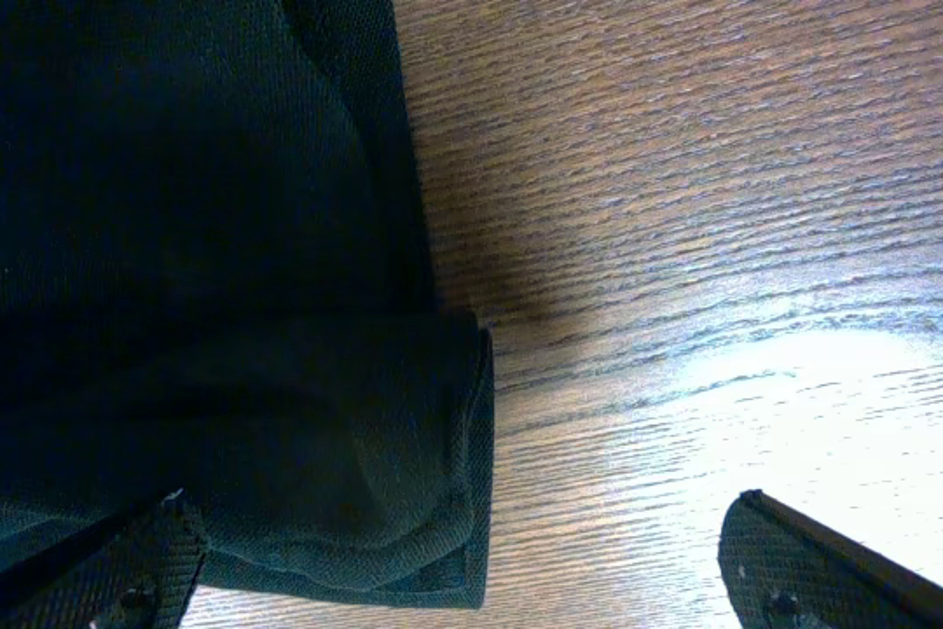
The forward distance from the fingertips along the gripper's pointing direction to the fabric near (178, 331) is 5 cm.
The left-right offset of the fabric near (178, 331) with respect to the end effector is 7 cm to the left.
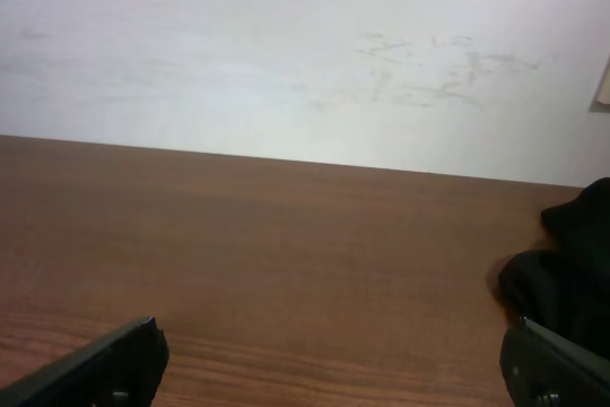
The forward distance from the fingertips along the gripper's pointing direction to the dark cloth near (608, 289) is 18 cm.
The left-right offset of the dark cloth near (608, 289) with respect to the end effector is 23 cm to the right.
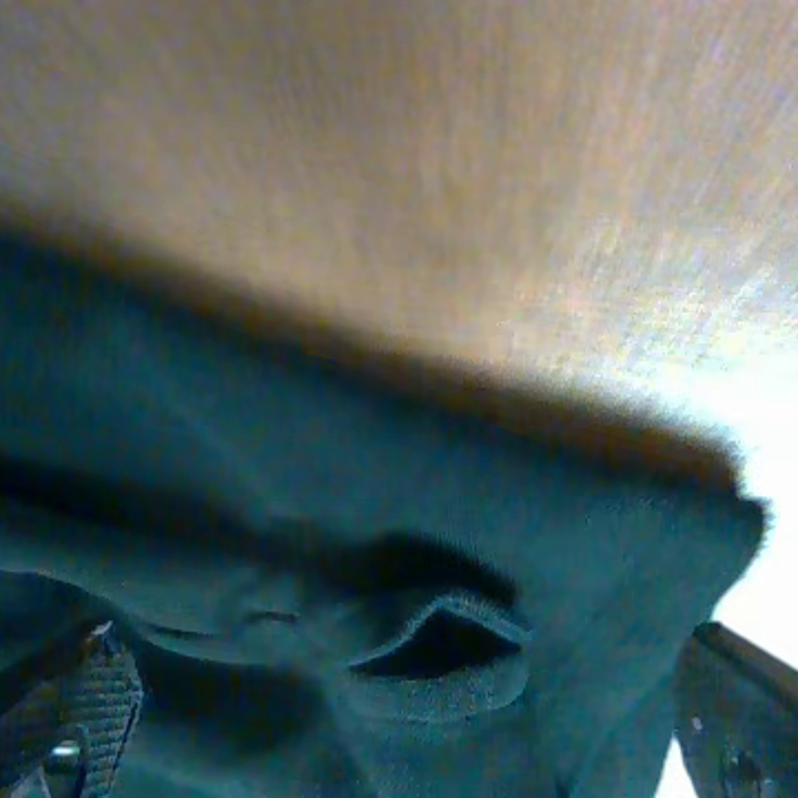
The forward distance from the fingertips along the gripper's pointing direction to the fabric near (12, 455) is 7 cm.
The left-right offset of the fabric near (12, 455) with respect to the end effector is 9 cm to the left.
